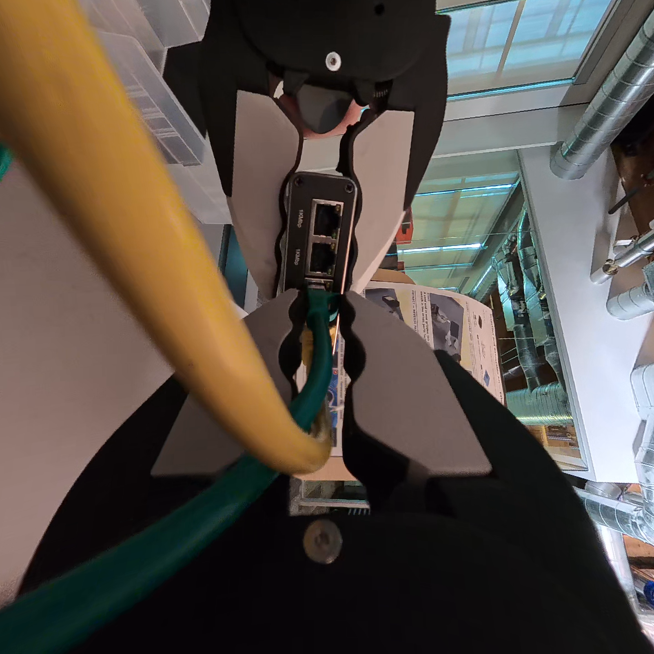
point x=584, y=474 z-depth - 244 centimeters.
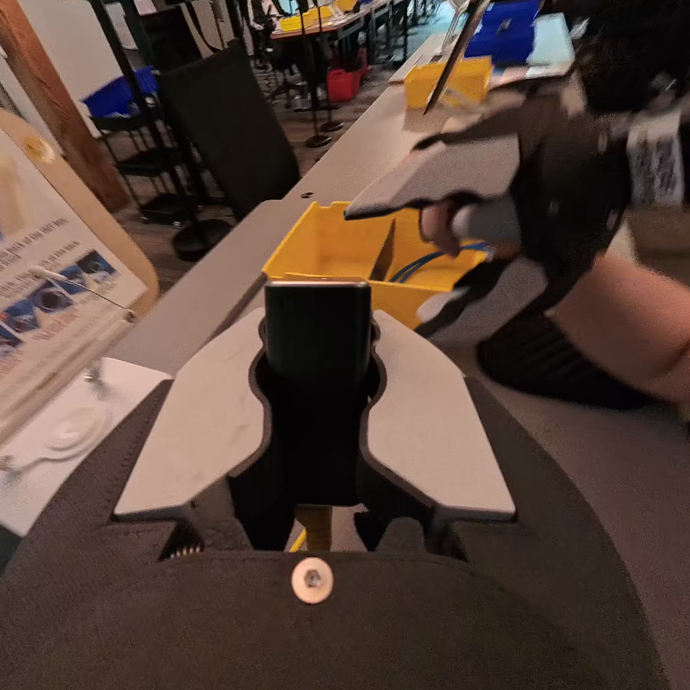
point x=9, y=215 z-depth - 30 centimeters.
